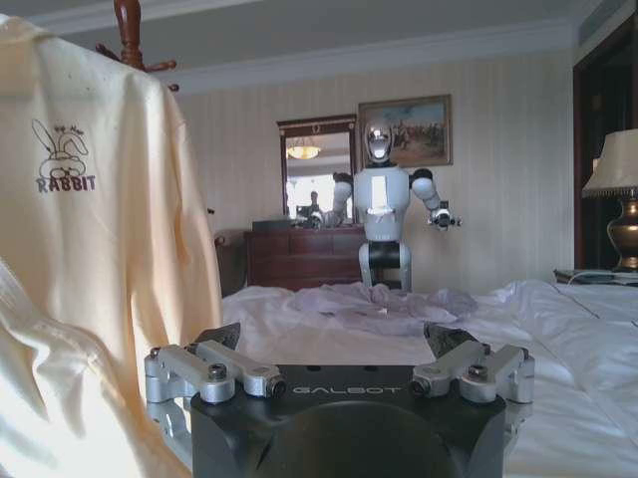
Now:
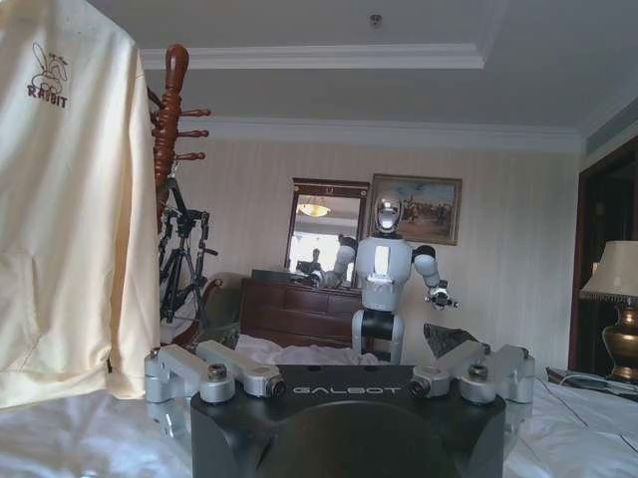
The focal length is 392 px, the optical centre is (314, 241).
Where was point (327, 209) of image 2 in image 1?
[317, 149]
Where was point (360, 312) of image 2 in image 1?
[365, 246]
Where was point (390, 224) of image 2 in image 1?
[382, 153]
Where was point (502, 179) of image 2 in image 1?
[493, 87]
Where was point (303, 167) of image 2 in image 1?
[286, 109]
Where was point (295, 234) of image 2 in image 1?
[289, 180]
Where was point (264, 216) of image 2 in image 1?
[255, 166]
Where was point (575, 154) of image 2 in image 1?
[567, 47]
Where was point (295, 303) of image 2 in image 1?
[300, 248]
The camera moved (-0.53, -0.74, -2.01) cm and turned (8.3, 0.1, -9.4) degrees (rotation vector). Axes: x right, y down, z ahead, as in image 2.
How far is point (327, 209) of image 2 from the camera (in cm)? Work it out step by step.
In image 1: (317, 149)
Lens distortion: small
Without the rotation = (317, 149) rotated by (-8.3, -0.1, 9.4) degrees = (326, 209)
Shift in x = 326 - 327 = -1 px, too small to triangulate
Depth ~ 370.8 cm
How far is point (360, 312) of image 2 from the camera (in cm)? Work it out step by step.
In image 1: (365, 246)
Lens distortion: small
Without the rotation = (365, 246) rotated by (-8.3, -0.1, 9.4) degrees = (359, 311)
Shift in x = 359 - 360 = -1 px, too small to triangulate
Depth ~ 211.5 cm
